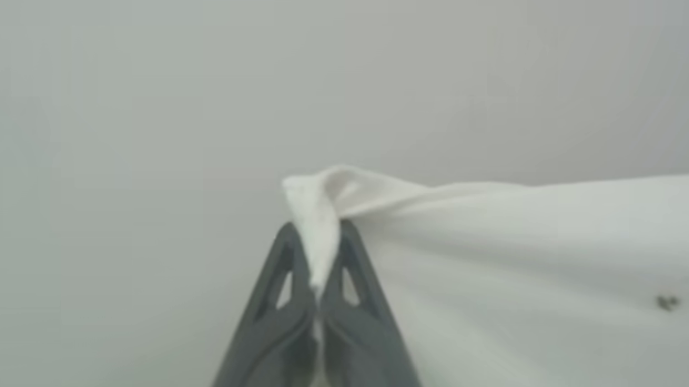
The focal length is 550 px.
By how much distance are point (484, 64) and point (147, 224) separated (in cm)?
30.6

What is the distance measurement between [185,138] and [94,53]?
0.091 meters

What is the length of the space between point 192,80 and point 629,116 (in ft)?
1.176

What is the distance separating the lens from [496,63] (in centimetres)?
43.4

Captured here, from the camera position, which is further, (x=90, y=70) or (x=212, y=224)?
(x=212, y=224)

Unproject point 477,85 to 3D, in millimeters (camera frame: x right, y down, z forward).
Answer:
(106, -86, 439)

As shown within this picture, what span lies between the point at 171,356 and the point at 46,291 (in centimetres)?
12.3

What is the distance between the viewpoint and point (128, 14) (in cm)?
40.2

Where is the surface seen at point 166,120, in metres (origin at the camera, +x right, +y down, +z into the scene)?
(-0.140, -0.058, 0.432)

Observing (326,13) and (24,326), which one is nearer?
(326,13)

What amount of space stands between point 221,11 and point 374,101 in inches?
5.29

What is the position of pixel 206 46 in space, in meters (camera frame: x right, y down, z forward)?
(-0.104, -0.112, 0.414)

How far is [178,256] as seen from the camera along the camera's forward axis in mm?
471

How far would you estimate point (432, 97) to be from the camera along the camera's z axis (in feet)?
1.443

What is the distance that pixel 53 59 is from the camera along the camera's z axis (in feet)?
1.336

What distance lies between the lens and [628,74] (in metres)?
0.444

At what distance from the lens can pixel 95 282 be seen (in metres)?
0.468

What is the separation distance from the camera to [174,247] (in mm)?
469

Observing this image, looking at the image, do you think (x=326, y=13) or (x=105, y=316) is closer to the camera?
(x=326, y=13)

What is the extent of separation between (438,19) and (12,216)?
0.374 m

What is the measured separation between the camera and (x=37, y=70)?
408mm
